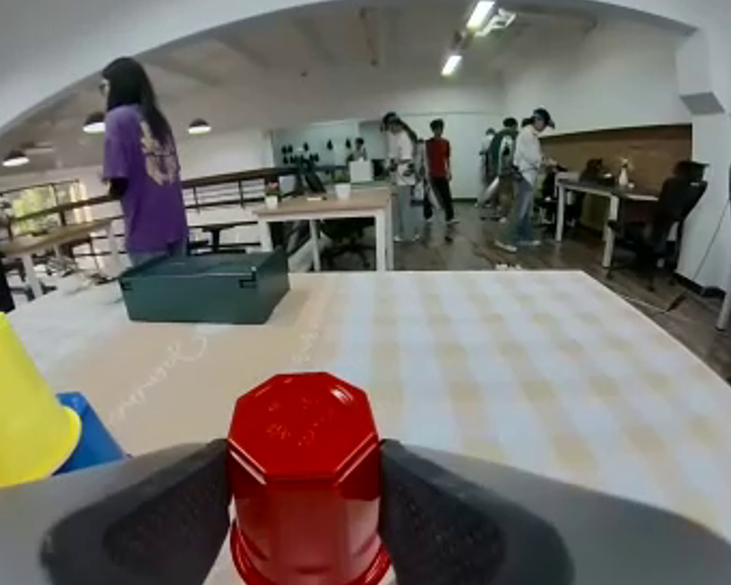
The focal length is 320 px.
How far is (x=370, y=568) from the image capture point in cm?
11.2

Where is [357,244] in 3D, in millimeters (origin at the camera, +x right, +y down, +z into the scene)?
(-69, -480, 3210)

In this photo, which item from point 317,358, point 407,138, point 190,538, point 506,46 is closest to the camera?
point 190,538

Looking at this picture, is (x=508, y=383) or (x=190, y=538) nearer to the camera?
(x=190, y=538)

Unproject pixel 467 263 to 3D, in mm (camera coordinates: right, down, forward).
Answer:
(949, -265, 2996)

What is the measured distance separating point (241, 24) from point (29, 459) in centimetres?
267.0

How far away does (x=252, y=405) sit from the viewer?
4.34 inches

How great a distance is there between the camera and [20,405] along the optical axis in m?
0.10

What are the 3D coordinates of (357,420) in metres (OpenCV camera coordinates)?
(-0.002, 0.045, 0.109)

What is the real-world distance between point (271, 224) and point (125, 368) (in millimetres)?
1725

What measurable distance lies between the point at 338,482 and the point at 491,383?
243mm

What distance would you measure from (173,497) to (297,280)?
529 millimetres

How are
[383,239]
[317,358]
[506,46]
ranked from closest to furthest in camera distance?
[317,358], [383,239], [506,46]

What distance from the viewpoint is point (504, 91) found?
438.6cm

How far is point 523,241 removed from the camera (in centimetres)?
353.0

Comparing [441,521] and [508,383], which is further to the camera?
[508,383]

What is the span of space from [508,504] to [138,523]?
89mm

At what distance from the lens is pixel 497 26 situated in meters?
3.11

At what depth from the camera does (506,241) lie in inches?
139.10

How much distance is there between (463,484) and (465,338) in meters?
0.31

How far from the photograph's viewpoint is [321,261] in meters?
3.03

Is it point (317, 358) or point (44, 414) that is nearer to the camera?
point (44, 414)

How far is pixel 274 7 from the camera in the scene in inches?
65.11
